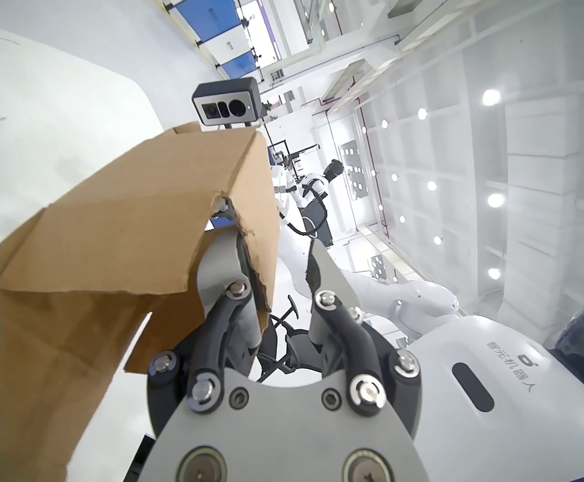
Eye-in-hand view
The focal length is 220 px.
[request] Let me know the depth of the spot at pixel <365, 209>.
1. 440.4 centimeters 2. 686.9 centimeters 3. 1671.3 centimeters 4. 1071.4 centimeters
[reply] 2
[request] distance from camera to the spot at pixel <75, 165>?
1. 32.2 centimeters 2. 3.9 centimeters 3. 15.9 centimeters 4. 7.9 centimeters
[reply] 1
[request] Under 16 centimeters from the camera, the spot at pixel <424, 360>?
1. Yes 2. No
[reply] 2
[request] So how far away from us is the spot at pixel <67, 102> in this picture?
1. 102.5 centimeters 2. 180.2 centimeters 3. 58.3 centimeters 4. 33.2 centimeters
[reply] 4
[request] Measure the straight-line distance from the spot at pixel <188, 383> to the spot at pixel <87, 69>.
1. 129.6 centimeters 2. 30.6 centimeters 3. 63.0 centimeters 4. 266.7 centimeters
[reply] 3
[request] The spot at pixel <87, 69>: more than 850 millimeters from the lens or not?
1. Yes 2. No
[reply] 2
